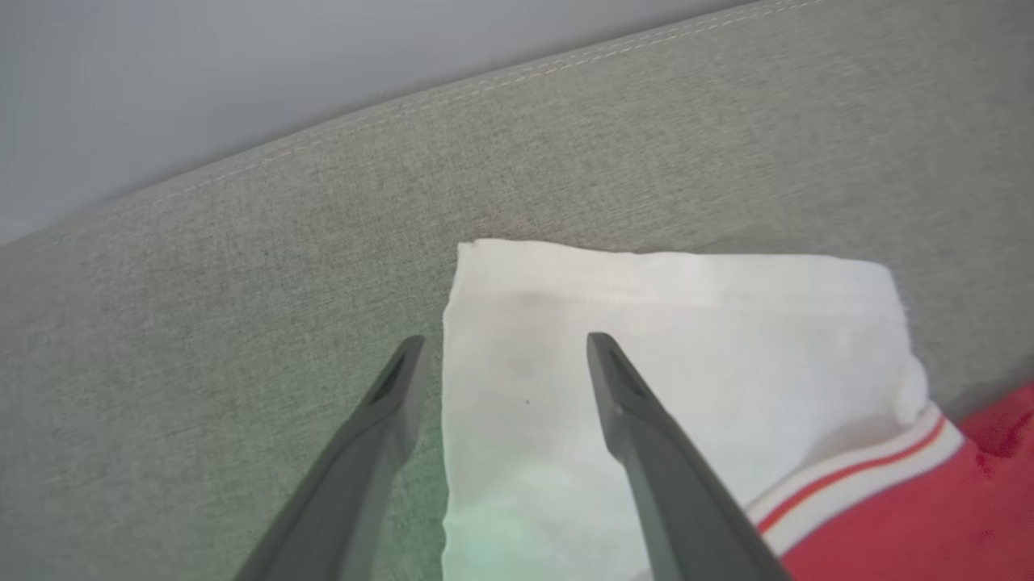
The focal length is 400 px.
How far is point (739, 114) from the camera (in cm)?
16.2
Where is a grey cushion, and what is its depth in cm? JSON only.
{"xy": [792, 126], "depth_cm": 16.1}
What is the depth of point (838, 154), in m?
0.159
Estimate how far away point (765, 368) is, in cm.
13.9
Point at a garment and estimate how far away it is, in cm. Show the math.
Pixel: (762, 337)
Opposite edges: (443, 410), (937, 410)
Apparent size = 937 - 443 = 494 px
Physical size: about 17.7 cm
Depth = focal length * physical size / apparent size = 400 * 17.7 / 494 = 14.3 cm
